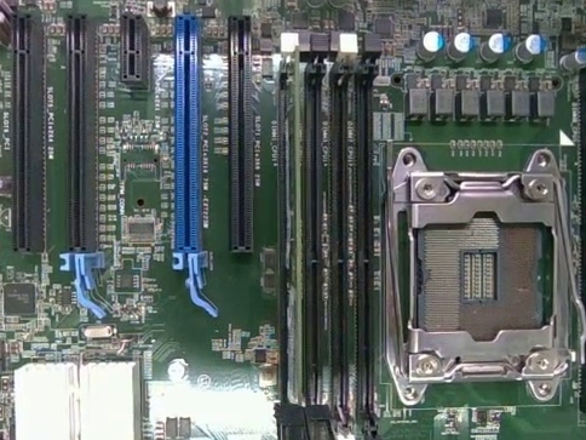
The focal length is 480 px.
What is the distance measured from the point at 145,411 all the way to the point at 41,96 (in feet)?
0.43

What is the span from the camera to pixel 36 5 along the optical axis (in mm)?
190

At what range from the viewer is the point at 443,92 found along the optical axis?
0.20 meters

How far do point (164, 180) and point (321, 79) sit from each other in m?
0.07

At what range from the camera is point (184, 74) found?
185mm

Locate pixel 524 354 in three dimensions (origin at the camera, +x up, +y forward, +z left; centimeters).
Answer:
(-5.5, 19.2, -9.4)

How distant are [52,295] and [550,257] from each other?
20.2 centimetres

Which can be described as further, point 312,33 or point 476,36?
point 476,36

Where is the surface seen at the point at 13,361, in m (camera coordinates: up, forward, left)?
(-0.056, 0.182, 0.111)

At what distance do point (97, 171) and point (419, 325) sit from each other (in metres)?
0.14

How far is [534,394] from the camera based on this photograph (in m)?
0.20

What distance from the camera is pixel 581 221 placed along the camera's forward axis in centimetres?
20.0

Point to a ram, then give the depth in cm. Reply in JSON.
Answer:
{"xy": [298, 226], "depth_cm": 19.1}

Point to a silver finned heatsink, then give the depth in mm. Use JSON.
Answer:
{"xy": [76, 421], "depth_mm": 174}

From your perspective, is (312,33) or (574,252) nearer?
(312,33)

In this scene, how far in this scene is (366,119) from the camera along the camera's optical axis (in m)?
0.20

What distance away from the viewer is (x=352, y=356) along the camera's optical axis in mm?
190

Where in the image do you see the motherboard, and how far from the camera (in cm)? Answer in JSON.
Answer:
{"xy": [197, 359], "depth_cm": 18.7}

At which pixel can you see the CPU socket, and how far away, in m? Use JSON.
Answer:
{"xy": [484, 267], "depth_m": 0.195}

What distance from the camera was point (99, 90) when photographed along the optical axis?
19.0cm
